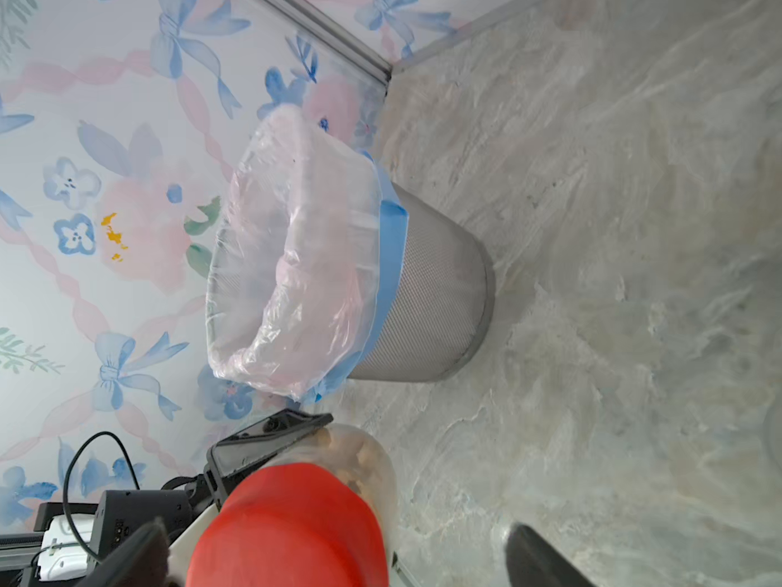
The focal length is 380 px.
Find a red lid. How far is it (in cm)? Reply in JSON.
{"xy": [288, 563], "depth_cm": 12.1}
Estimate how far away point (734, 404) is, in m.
0.275
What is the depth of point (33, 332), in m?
0.605
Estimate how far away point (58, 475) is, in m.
0.676
